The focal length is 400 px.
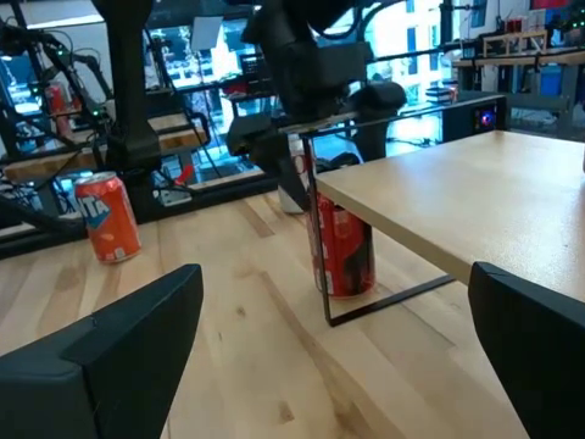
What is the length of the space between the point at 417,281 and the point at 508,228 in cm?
22.4

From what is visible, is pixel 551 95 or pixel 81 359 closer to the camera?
pixel 81 359

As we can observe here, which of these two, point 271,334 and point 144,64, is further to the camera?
point 144,64

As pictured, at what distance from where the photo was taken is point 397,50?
416.1 cm

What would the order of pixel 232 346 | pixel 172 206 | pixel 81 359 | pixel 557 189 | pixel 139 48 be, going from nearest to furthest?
pixel 81 359, pixel 557 189, pixel 232 346, pixel 139 48, pixel 172 206

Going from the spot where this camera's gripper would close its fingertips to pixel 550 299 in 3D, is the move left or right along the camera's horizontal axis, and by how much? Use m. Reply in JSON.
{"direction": "right", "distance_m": 0.041}

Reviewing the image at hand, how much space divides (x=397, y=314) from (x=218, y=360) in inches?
6.88

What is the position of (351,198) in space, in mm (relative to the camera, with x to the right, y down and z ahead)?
(42, -15, 274)

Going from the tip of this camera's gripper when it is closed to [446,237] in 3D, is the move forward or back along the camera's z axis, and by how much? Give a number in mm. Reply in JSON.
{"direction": "forward", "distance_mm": 94}

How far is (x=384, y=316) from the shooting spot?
37.7 centimetres

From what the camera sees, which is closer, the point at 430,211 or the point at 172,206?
the point at 430,211

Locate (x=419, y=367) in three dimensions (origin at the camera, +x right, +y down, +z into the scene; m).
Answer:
(0.104, 0.120, 0.315)

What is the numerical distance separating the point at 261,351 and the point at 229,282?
141 mm

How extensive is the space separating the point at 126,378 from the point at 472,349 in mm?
317

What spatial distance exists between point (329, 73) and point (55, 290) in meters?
0.484

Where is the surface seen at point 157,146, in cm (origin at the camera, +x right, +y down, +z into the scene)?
(-23.7, -12.8, 70.4)

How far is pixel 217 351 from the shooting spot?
0.380m

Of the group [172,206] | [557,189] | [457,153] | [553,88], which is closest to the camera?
[557,189]

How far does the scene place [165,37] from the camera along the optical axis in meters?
3.665

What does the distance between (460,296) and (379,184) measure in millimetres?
167

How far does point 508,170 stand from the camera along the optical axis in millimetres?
275

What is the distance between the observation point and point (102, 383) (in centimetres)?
6.4

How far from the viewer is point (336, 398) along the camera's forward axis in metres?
0.306

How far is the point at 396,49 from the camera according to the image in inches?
163.53

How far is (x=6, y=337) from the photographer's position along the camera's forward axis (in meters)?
0.474

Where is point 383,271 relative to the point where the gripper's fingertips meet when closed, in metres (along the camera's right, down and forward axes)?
(0.088, 0.041, 0.335)

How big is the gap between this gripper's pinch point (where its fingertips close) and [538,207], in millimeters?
167
